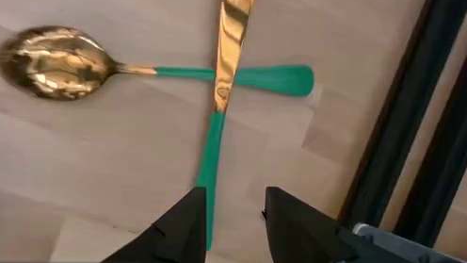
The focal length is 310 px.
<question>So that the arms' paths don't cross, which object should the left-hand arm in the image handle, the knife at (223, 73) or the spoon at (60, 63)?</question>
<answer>the spoon</answer>
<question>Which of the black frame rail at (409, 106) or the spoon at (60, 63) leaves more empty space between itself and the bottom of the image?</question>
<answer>the spoon</answer>
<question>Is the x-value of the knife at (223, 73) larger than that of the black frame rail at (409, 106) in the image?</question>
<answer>no</answer>
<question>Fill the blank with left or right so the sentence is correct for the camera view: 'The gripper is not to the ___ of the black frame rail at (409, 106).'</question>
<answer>right</answer>
